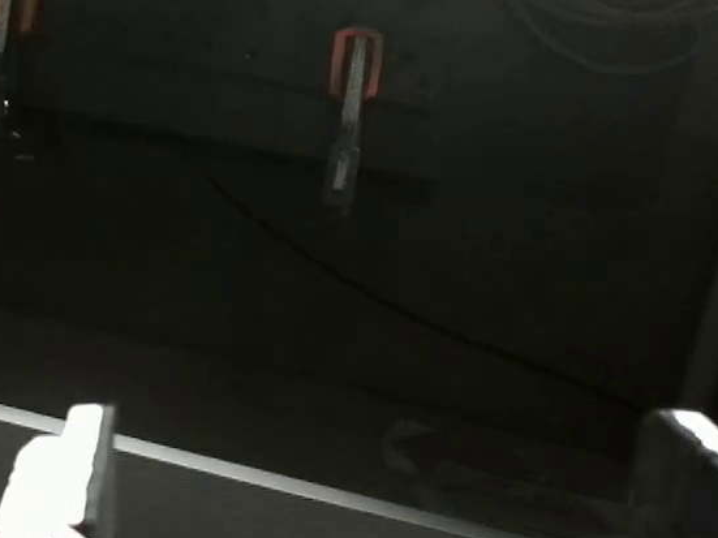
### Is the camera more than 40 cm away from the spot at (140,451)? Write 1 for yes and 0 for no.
1

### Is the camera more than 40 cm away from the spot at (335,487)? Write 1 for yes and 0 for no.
1

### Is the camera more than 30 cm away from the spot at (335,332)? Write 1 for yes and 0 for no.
1

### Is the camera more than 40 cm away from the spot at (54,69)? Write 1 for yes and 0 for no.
1

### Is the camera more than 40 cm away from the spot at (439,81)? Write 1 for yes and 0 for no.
1

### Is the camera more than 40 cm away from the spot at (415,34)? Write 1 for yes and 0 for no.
1

